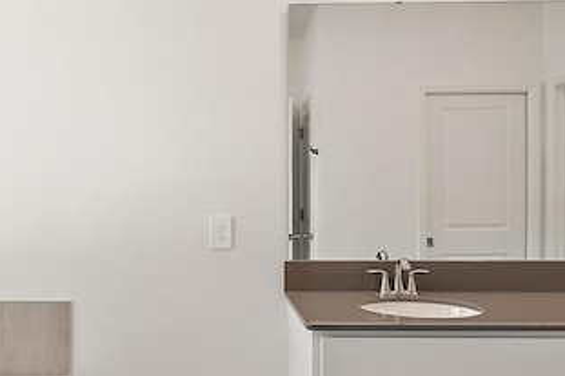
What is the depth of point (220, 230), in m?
2.357
